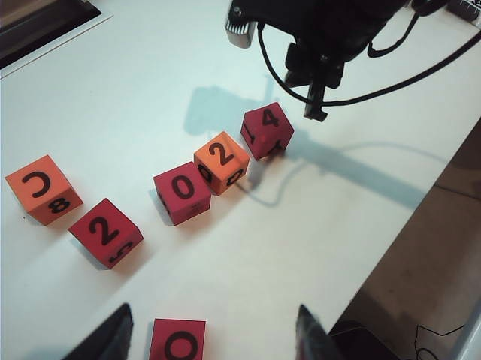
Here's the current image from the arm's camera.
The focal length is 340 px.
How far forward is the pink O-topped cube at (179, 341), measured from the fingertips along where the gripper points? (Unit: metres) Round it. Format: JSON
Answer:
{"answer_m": 0.15}
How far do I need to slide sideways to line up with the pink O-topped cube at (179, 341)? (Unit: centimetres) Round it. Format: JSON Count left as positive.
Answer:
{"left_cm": 6}
